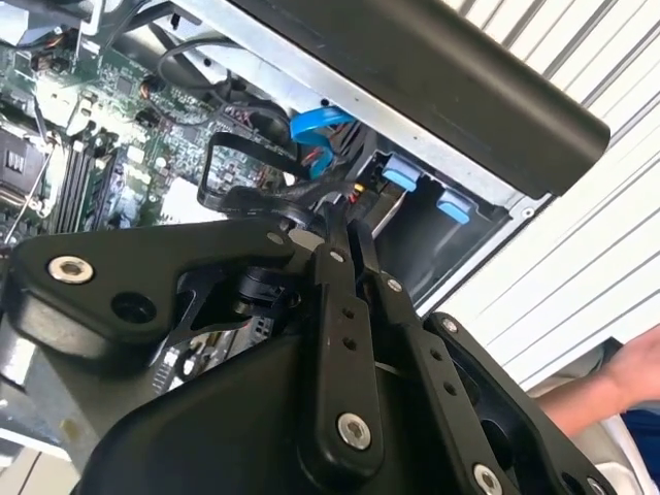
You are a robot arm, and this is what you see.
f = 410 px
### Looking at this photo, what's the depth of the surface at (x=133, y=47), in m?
0.308 m or so.

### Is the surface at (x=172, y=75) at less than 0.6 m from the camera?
Yes.

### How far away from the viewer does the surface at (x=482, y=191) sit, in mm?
175 mm, roughly.

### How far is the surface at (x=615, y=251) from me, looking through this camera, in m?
That's 0.372 m.

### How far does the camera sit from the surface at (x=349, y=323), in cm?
I'd say 9.0 cm.

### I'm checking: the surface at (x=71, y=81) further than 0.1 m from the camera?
Yes.

